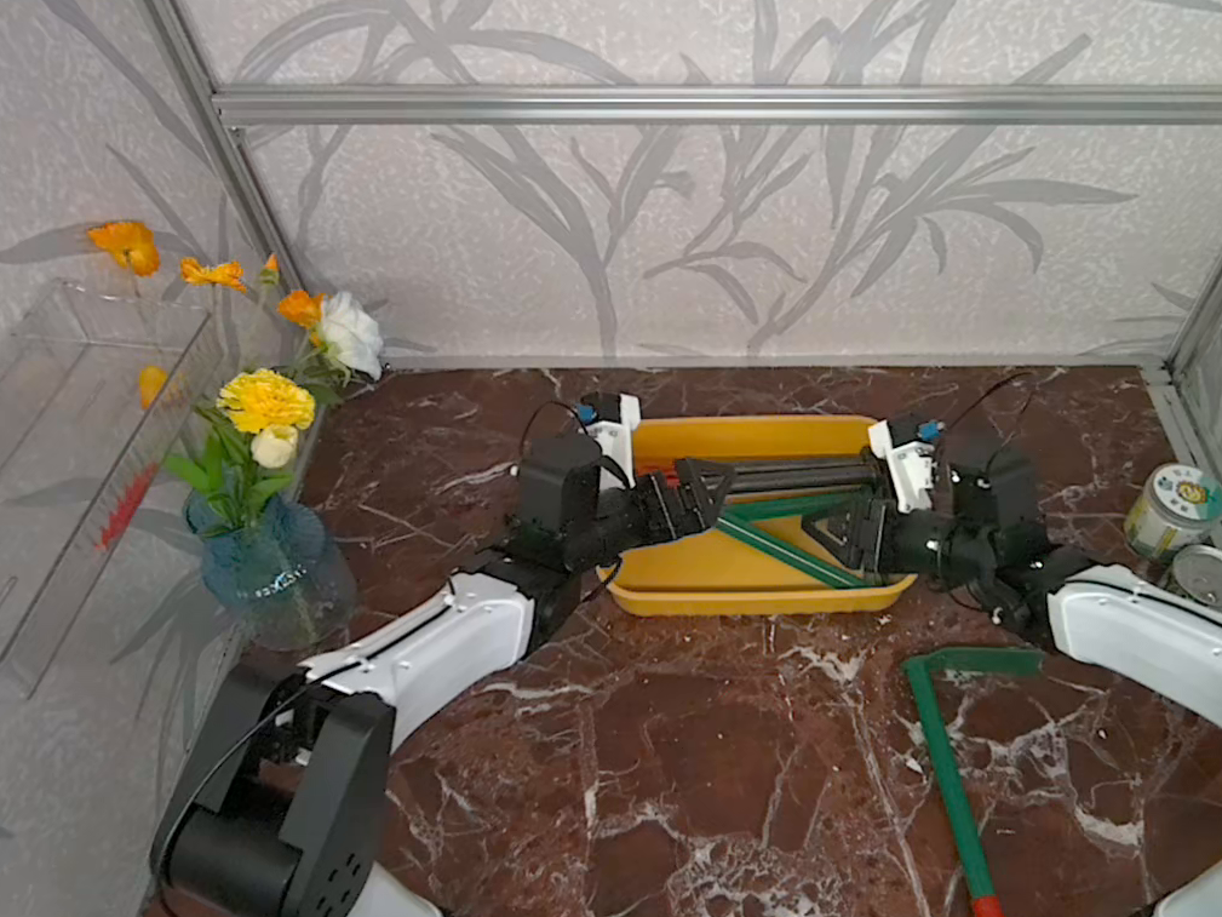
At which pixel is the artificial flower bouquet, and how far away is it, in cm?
(269, 397), 77.2 cm
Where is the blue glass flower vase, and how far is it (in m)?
(274, 573), 0.881 m
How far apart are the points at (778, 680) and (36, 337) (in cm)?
74.2
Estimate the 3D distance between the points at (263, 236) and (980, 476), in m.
0.878
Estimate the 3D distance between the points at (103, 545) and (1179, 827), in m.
0.958
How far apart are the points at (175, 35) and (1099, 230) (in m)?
1.055
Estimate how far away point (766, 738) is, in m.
0.903
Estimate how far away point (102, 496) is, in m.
0.642
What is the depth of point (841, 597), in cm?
96.2
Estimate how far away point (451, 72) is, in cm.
95.9
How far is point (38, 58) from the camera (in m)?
0.748
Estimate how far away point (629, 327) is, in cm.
123.9
